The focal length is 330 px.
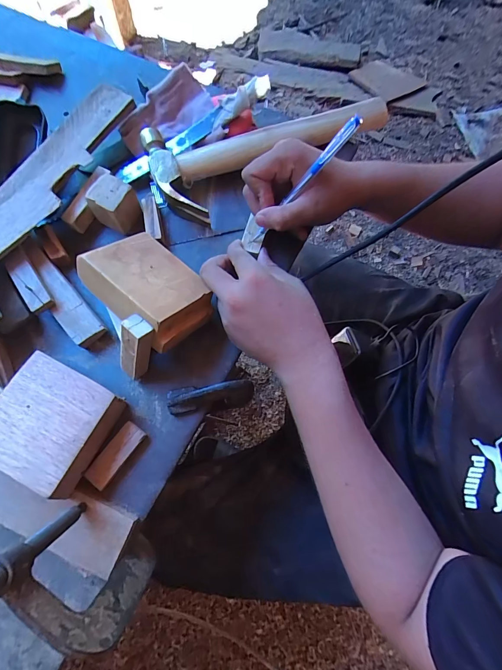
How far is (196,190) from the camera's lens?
1.195 ft

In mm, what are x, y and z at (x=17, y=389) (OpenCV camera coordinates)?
(-198, 46, 276)

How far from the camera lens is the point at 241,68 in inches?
59.35

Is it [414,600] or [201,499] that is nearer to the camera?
[414,600]

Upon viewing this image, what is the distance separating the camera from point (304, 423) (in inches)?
11.10

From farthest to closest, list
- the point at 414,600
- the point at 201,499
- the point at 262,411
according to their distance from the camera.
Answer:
1. the point at 262,411
2. the point at 201,499
3. the point at 414,600

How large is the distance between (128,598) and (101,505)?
77 millimetres

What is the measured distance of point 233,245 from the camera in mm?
327

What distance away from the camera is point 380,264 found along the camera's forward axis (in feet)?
4.016

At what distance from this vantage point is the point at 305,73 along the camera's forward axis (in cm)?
144.4

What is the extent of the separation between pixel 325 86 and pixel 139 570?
1796 millimetres

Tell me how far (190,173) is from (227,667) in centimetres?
107.1

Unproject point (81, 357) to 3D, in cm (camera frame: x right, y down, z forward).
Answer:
(-16.8, 2.2, 32.2)

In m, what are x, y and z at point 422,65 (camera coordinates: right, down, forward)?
(0.831, -1.303, 1.576)

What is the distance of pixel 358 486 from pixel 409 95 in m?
1.801

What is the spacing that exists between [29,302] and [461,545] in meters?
0.459

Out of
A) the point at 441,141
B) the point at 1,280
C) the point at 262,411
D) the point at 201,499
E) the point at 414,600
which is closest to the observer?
the point at 414,600

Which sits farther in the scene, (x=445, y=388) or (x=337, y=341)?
(x=337, y=341)

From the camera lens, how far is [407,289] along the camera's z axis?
1.698 feet

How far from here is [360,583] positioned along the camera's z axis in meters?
0.261

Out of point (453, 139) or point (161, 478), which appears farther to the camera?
point (453, 139)

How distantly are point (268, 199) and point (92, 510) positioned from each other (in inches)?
12.49

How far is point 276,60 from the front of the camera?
4.905ft
